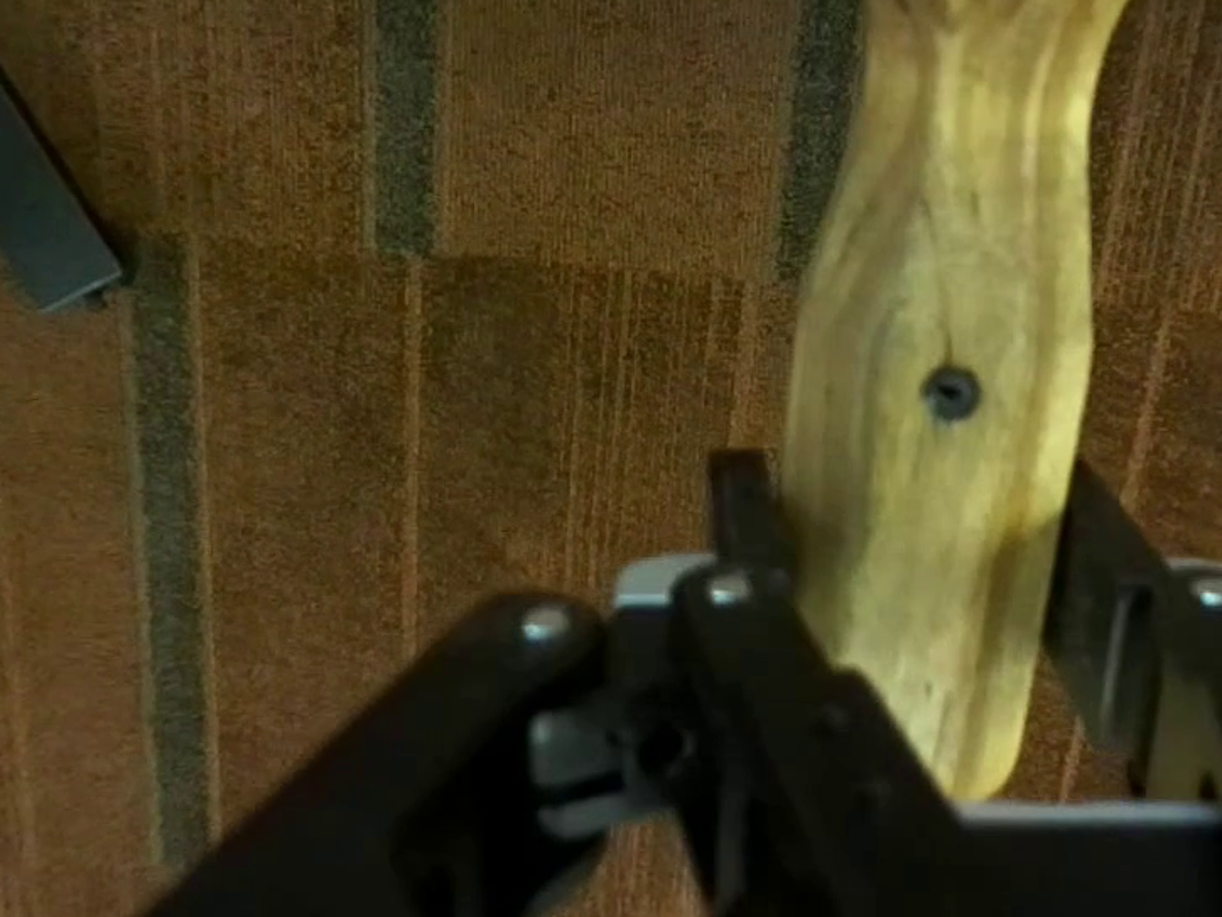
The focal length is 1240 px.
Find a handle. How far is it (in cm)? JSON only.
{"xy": [964, 208], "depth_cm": 13.1}
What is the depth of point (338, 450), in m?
1.045
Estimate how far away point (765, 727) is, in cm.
9.6
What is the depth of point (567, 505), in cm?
107.0
